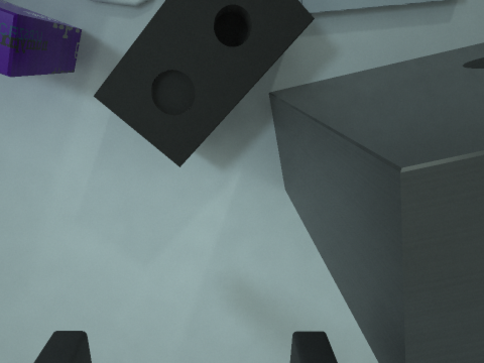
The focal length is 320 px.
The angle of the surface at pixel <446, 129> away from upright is 0 deg.
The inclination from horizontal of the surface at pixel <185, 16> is 0 deg.
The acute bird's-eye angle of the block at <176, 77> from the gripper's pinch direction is 48 deg.
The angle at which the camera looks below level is 69 deg.
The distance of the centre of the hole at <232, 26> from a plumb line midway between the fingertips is 10 centimeters.
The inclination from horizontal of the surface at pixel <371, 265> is 90 deg.
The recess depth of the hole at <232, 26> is 2 centimeters.
